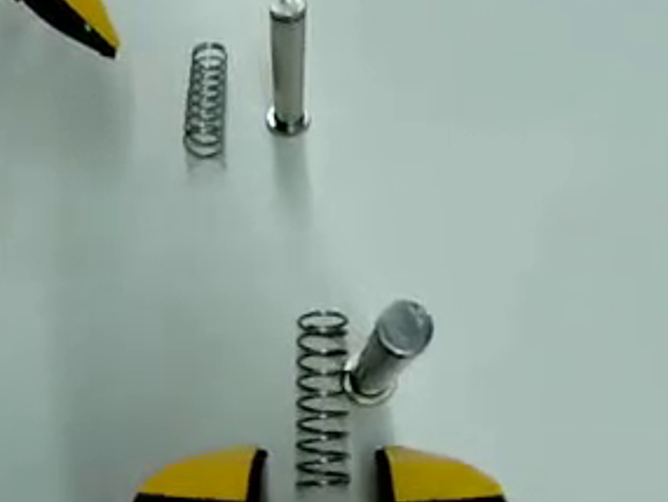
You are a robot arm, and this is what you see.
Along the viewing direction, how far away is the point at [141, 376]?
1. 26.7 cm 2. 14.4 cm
2
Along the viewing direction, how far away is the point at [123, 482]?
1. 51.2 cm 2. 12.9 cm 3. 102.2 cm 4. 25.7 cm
2
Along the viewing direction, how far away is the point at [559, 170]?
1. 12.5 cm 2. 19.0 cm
2
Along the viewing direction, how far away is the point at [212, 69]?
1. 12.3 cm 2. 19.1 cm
2
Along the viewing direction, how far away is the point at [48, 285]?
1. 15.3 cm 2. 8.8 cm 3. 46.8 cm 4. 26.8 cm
1
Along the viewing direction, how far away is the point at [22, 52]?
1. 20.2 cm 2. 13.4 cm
1
